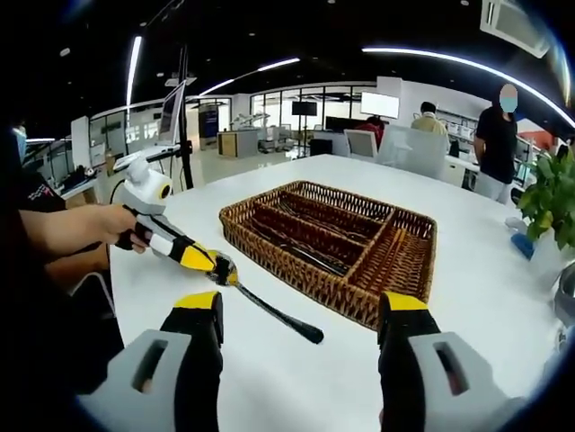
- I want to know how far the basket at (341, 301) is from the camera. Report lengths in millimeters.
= 198
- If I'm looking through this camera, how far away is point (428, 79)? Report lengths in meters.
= 2.880
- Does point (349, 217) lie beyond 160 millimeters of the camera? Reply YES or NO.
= YES.
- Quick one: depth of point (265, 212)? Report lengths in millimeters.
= 370
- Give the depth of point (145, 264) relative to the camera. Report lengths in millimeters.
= 251
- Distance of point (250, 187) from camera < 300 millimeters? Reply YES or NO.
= NO.
